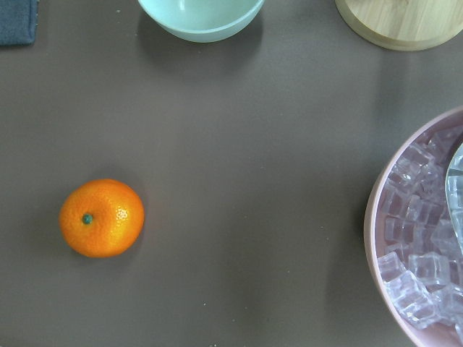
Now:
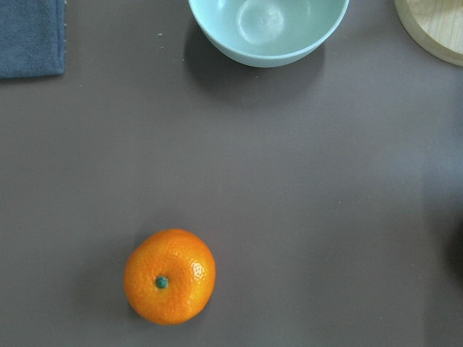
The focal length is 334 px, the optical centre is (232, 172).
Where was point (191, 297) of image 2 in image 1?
[111, 233]
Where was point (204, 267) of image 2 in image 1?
[126, 210]
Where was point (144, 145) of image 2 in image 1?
[96, 108]
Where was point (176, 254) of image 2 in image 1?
[102, 196]
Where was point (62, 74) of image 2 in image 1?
[32, 44]
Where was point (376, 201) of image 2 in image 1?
[295, 168]
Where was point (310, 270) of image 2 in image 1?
[230, 225]
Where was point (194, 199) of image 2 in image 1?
[134, 157]
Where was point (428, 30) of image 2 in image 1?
[358, 14]
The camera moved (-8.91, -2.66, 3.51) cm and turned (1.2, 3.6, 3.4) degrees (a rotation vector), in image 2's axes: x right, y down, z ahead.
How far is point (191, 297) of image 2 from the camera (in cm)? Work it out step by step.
Match in image 1: (111, 233)
Lens distortion: small
With the camera's turn undone = (111, 233) rotated by (-1.2, -3.6, -3.4) degrees = (90, 250)
Disparity in x = 90 - 191 = -101 px
Pixels from centre = 90 - 232 = -142 px
Depth = (focal length * move right - pixels from centre * move ahead) / disparity = (334 * (-8.91) - (-142) * 3.51) / (-101) = (-2975.94 - (-498.42)) / (-101) = -2477.52 / (-101) = 24.5 cm
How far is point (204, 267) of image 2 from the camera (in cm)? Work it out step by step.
Match in image 1: (126, 210)
Lens distortion: small
With the camera's turn undone = (126, 210) rotated by (-1.2, -3.6, -3.4) degrees = (105, 225)
Disparity in x = 105 - 204 = -99 px
Pixels from centre = 105 - 232 = -127 px
Depth = (focal length * move right - pixels from centre * move ahead) / disparity = (334 * (-8.91) - (-127) * 3.51) / (-99) = (-2975.94 - (-445.77)) / (-99) = -2530.17 / (-99) = 25.6 cm
